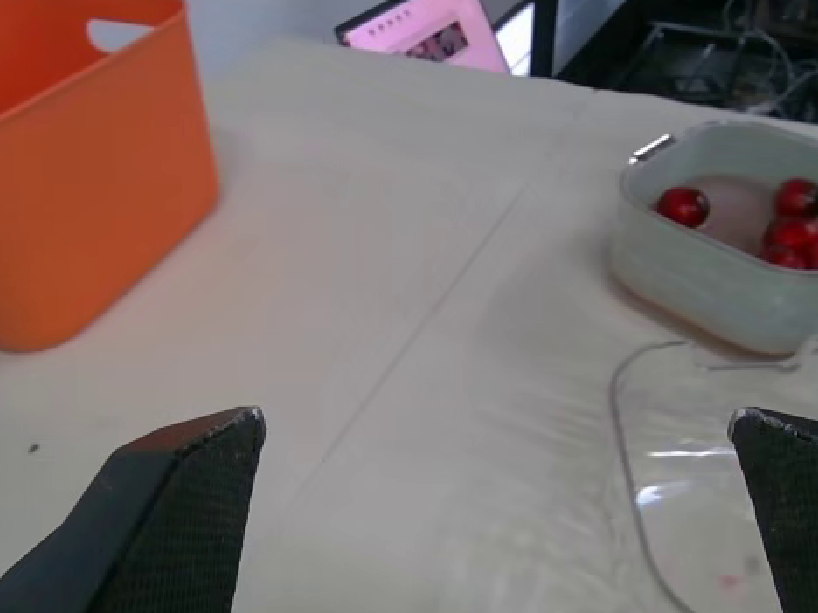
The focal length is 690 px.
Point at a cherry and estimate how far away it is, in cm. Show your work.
Location: (684, 205)
Edges: (663, 194), (707, 216)
Size in the image = √((707 - 663)² + (216 - 194)²) = 49 px
Actual size ≈ 3.2 cm
Depth = focal length × actual size / size in the image = 690 × 3.2 / 49 = 45.1 cm
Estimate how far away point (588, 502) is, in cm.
34.7
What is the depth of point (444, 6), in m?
1.026
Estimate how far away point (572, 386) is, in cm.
40.4
